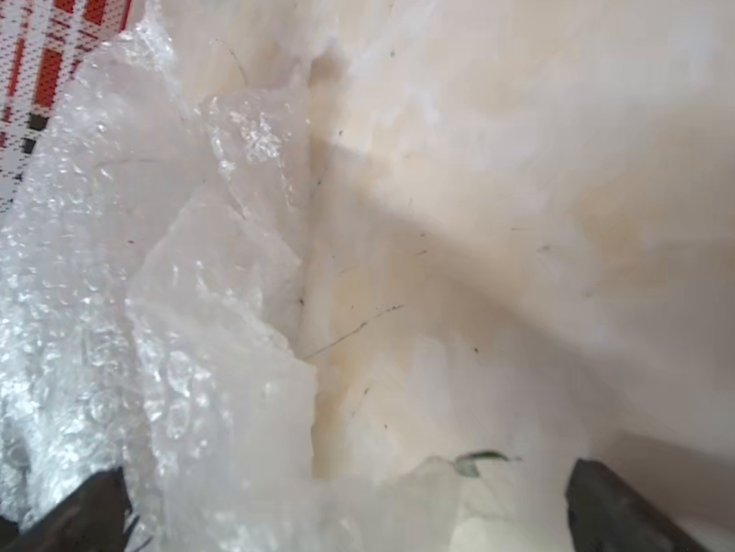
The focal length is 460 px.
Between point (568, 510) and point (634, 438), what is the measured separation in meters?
0.020

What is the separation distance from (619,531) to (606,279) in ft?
0.156

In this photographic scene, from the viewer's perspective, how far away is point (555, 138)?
0.122 m

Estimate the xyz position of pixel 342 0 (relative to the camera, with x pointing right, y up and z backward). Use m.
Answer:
(-0.012, 0.116, -0.202)

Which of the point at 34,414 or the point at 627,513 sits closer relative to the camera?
the point at 627,513

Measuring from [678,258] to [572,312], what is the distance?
0.95 inches

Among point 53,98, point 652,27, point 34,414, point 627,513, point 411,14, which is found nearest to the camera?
point 627,513

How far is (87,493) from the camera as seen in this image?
0.296 feet

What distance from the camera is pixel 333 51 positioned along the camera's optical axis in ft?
0.661

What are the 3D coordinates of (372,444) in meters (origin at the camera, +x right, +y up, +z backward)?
(0.001, -0.051, -0.154)

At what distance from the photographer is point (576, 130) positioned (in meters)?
0.119

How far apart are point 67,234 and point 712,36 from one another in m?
0.193

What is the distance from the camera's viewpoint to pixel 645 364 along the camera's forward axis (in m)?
0.102

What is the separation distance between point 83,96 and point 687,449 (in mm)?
212

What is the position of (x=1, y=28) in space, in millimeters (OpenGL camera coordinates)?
(-447, 281, -518)

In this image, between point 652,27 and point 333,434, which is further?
point 333,434

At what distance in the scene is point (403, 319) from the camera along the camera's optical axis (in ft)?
0.499

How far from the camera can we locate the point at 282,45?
23.8cm

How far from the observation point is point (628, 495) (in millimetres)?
92

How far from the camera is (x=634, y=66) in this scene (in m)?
0.111

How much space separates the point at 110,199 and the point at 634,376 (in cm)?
16.8

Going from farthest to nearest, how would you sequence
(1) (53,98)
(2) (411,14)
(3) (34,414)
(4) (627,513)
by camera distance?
(1) (53,98)
(2) (411,14)
(3) (34,414)
(4) (627,513)

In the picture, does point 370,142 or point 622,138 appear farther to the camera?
point 370,142
